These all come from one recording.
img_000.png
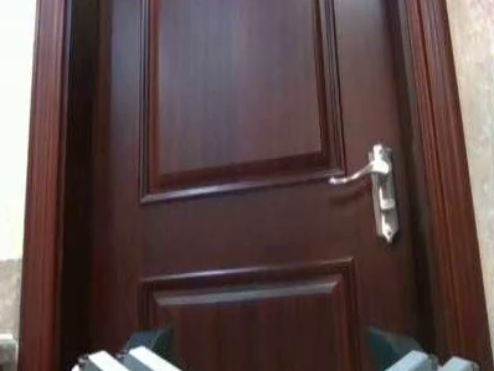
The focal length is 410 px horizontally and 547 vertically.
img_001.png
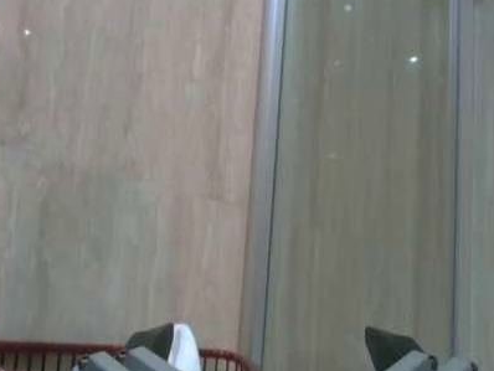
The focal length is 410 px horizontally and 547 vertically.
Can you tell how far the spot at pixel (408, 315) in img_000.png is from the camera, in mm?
About 746 millimetres.
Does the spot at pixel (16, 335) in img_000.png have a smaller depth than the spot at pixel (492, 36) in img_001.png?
Nope.
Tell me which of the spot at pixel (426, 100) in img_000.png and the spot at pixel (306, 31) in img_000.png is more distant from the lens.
The spot at pixel (306, 31) in img_000.png.
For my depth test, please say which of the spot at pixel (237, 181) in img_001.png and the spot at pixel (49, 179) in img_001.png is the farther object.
The spot at pixel (237, 181) in img_001.png.
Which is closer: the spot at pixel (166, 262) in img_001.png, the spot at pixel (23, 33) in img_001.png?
The spot at pixel (23, 33) in img_001.png.
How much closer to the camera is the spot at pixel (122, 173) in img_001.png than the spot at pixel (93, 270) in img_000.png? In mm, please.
246 millimetres.
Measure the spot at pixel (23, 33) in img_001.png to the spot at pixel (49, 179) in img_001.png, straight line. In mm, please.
About 162 millimetres.
